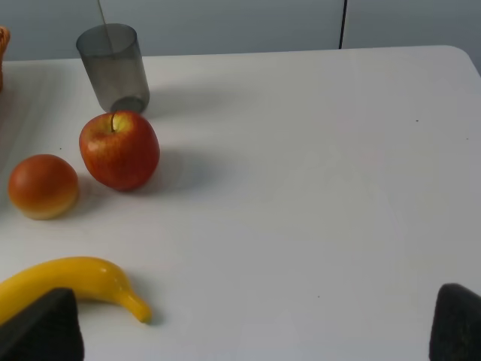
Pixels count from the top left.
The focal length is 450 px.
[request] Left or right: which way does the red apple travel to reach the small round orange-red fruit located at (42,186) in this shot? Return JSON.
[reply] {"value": "left"}
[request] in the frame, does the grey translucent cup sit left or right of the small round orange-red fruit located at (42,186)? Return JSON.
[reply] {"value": "right"}
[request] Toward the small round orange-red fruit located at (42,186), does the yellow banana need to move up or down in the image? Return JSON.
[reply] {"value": "up"}
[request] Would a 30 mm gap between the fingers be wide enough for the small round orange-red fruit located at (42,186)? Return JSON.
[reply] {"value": false}
